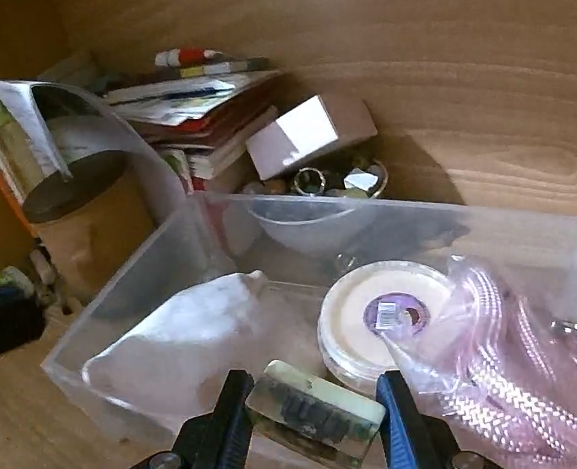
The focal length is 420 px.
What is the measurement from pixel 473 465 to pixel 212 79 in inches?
11.28

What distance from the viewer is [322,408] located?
3.90 inches

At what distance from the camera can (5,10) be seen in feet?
1.120

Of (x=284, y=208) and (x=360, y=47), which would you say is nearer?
(x=284, y=208)

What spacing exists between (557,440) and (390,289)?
0.364 ft

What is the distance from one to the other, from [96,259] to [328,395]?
20.6 centimetres

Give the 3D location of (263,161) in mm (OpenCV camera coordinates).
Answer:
(-18, -53, 304)

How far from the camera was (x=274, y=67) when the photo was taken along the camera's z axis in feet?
1.104

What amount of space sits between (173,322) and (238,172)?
0.165 meters

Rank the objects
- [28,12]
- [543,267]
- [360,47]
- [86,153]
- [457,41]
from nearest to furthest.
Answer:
[543,267]
[457,41]
[360,47]
[86,153]
[28,12]

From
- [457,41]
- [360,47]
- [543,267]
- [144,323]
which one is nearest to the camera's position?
[144,323]

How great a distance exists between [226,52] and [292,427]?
33.3cm

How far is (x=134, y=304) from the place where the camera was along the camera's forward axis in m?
0.238

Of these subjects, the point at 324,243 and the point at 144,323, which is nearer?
the point at 144,323

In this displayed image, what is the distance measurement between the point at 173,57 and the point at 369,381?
0.331 metres

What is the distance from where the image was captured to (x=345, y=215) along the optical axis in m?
0.253

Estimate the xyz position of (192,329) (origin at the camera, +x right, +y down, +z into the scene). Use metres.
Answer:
(-0.040, 0.039, 0.169)

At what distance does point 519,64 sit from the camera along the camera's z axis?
242 millimetres

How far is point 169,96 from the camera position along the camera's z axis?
0.294 metres

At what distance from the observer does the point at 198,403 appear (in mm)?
148

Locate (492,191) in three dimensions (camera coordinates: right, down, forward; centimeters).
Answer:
(16.0, -3.7, 30.6)

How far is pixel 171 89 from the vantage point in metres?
0.294

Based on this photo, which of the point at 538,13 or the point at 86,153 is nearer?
the point at 538,13
